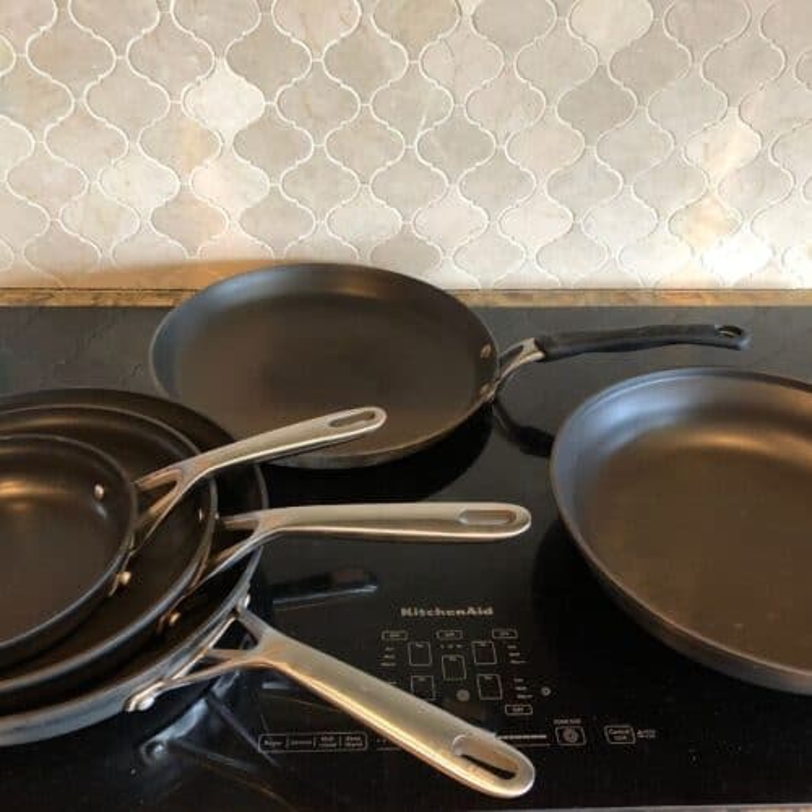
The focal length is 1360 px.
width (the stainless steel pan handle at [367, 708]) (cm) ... 2.6
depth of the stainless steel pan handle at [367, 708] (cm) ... 81.4
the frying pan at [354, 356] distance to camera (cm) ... 117.7
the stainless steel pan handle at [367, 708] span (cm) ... 20.9
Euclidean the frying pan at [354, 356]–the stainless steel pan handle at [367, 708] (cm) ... 42.7
